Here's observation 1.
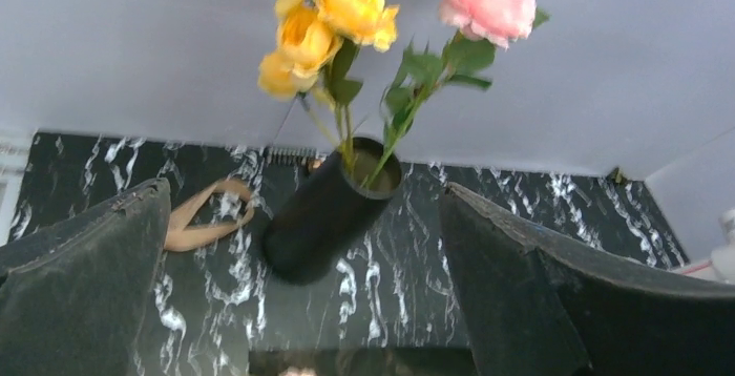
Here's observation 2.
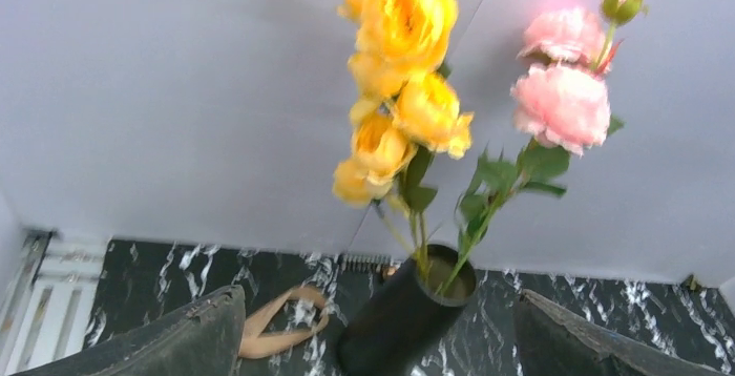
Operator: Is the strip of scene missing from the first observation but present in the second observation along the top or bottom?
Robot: top
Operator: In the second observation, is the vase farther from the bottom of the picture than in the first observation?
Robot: no
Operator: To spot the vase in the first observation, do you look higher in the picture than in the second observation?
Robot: yes
